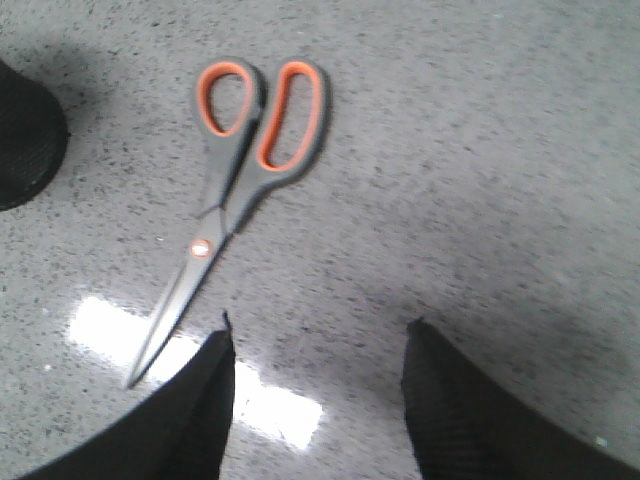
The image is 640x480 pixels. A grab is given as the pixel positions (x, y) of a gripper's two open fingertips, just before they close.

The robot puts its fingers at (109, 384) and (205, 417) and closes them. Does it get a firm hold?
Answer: No

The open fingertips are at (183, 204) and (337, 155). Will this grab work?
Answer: Yes

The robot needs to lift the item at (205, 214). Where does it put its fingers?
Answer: [[181, 208], [273, 223]]

